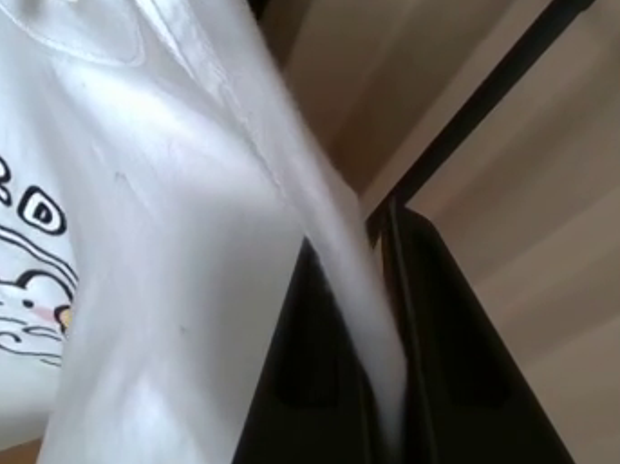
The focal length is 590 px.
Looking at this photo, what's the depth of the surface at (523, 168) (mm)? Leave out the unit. 793
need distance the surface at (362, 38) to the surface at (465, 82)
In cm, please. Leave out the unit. 16.7
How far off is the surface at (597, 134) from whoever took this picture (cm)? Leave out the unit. 70.0
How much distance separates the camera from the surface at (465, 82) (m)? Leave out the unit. 0.782
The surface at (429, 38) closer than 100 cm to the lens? yes
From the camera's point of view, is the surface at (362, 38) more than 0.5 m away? yes
